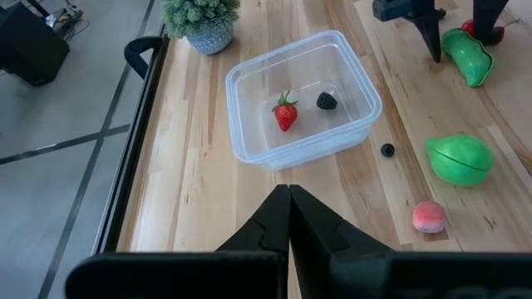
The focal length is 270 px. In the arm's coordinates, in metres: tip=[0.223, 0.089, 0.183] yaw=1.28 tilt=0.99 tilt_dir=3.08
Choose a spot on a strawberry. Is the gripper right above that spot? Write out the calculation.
Strawberry: pixel (285, 112)
Where the gripper would land: (347, 277)
Offset right in the picture: about -0.044 m
Offset up in the picture: about 0.199 m
Picture right, in the arm's axes = (cos(yaw), sin(yaw)) = (cos(1.28), sin(1.28)) = (0.287, 0.958)
Picture up, in the arm's axes = (-sin(yaw), cos(yaw)) = (-0.958, 0.287)
Move = offset right * picture right + offset up * picture up = -0.044 * (0.287, 0.958) + 0.199 * (-0.958, 0.287) = (-0.203, 0.015) m
Goal = tip + move = (0.223, 0.089) + (-0.203, 0.015) = (0.020, 0.104) m
Length of the move = sqrt((-0.203)^2 + 0.015^2) = 0.204 m
Lined up (within 0.02 m)? 0.204 >= 0.02, so no
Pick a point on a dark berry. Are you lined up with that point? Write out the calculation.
Dark berry: pixel (327, 100)
Where the gripper would land: (347, 277)
Offset right in the picture: about 0.011 m, after correcting for the viewing angle (in raw pixels, the point is left of the landing spot)
Offset up in the picture: about 0.213 m
Picture right, in the arm's axes = (cos(yaw), sin(yaw)) = (cos(1.28), sin(1.28)) = (0.287, 0.958)
Picture up, in the arm's axes = (-sin(yaw), cos(yaw)) = (-0.958, 0.287)
Move = offset right * picture right + offset up * picture up = 0.011 * (0.287, 0.958) + 0.213 * (-0.958, 0.287) = (-0.201, 0.072) m
Goal = tip + move = (0.223, 0.089) + (-0.201, 0.072) = (0.022, 0.161) m
Length of the move = sqrt((-0.201)^2 + 0.072^2) = 0.214 m
Lined up (within 0.02 m)? 0.214 >= 0.02, so no
